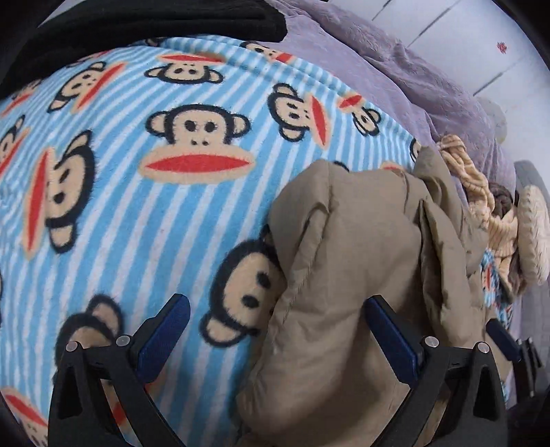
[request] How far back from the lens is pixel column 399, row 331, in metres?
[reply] ~0.072 m
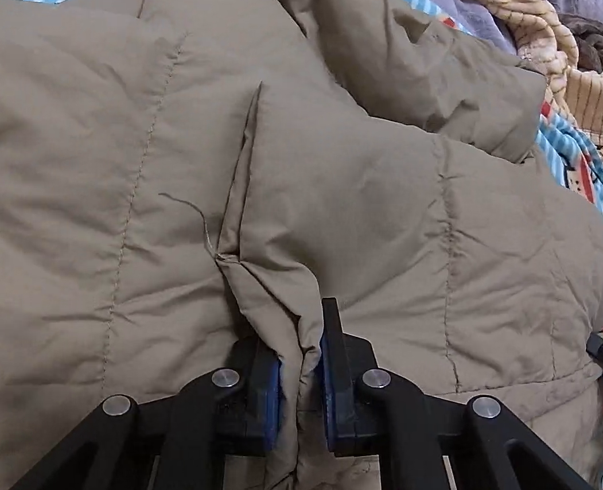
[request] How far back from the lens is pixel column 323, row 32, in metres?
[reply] ~0.152 m
